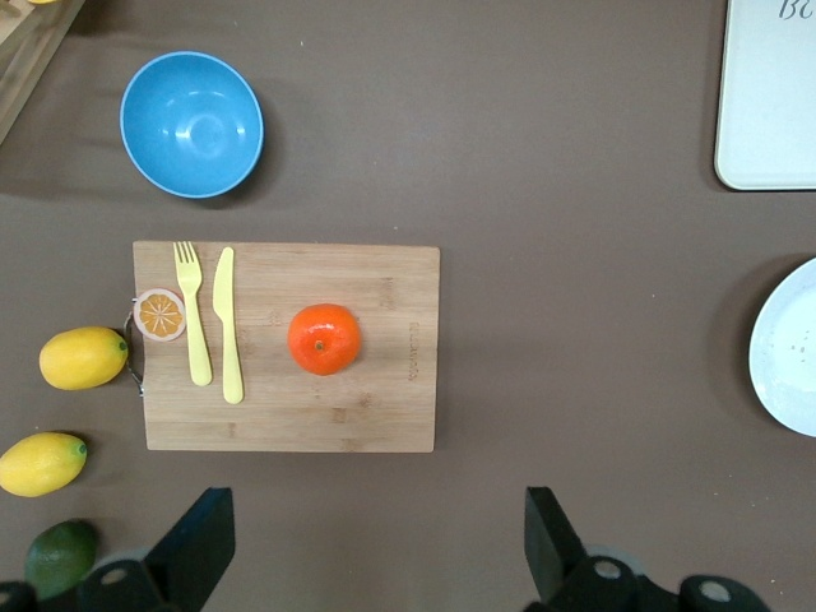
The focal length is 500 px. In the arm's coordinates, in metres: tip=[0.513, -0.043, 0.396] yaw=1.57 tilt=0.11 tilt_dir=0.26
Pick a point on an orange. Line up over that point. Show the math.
Orange: pixel (324, 338)
Going straight down, the gripper lands at: (392, 300)
Offset right in the image: about -0.068 m
Offset up in the image: about -0.026 m
Image right, in the arm's axes = (cos(yaw), sin(yaw)) = (cos(1.57), sin(1.57)) = (0.001, 1.000)
Image up, in the arm's axes = (-sin(yaw), cos(yaw)) = (-1.000, 0.001)
Move = offset right * image right + offset up * image up = -0.068 * (0.001, 1.000) + (-0.026) * (-1.000, 0.001) = (0.026, -0.068) m
Target = tip + move = (0.513, -0.043) + (0.026, -0.068) = (0.539, -0.111) m
Distance to move = sqrt(0.026^2 + (-0.068)^2) = 0.073 m
Lined up before the move (within 0.02 m)? 0.073 >= 0.02, so no
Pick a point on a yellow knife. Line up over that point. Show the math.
Yellow knife: pixel (222, 287)
Going straight down, the gripper lands at: (392, 300)
Offset right in the image: about -0.183 m
Offset up in the image: about 0.020 m
Image right, in the arm's axes = (cos(yaw), sin(yaw)) = (cos(1.57), sin(1.57)) = (0.001, 1.000)
Image up, in the arm's axes = (-sin(yaw), cos(yaw)) = (-1.000, 0.001)
Move = offset right * image right + offset up * image up = -0.183 * (0.001, 1.000) + 0.020 * (-1.000, 0.001) = (-0.020, -0.183) m
Target = tip + move = (0.513, -0.043) + (-0.020, -0.183) = (0.493, -0.226) m
Distance to move = sqrt((-0.020)^2 + (-0.183)^2) = 0.184 m
Lined up before the move (within 0.02 m)? 0.184 >= 0.02, so no
